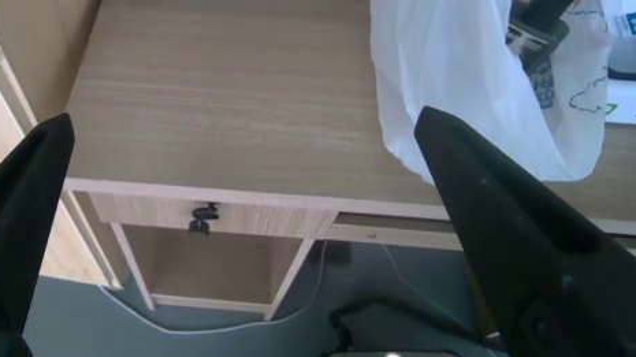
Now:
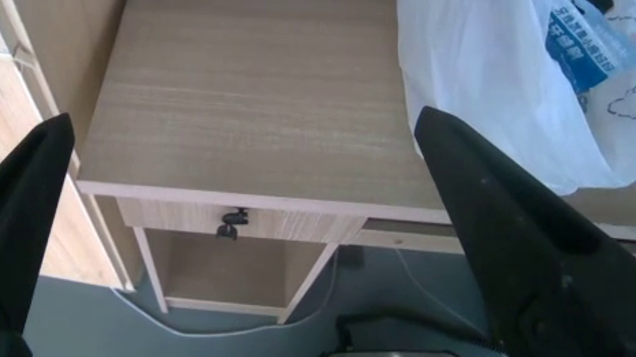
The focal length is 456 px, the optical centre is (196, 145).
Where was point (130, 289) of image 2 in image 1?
[117, 286]
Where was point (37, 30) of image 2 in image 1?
[4, 27]
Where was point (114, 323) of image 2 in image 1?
[101, 320]
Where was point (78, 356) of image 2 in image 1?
[65, 353]
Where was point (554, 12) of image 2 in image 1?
[514, 7]
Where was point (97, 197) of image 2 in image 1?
[75, 194]
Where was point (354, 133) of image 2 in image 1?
[325, 128]
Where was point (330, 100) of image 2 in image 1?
[302, 95]
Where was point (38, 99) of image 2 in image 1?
[9, 95]
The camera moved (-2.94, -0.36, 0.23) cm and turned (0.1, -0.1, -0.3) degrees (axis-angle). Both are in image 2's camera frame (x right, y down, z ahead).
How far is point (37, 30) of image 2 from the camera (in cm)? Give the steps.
Match in image 1: (4, 27)
Lens distortion: small
Without the rotation = (4, 27) rotated by (-0.1, 0.1, 0.3) degrees = (6, 27)
Parallax in x = 6 - 37 = -31 px
Pixels from centre = 6 - 196 = -190 px
Depth = (focal length × move right - pixels from centre × move ahead) / parallax = (456 × (-2.94) - (-190) × 0.23) / (-31) = (-1340.64 - (-43.7)) / (-31) = -1296.94 / (-31) = 41.8 cm
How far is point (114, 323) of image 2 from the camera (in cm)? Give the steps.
Match in image 1: (101, 320)
Lens distortion: small
Without the rotation = (101, 320) rotated by (-0.1, 0.1, 0.3) degrees = (101, 320)
Parallax in x = 101 - 114 = -13 px
Pixels from centre = 101 - 196 = -95 px
Depth = (focal length × move right - pixels from centre × move ahead) / parallax = (456 × (-2.94) - (-95) × 0.23) / (-13) = (-1340.64 - (-21.85)) / (-13) = -1318.79 / (-13) = 101.4 cm
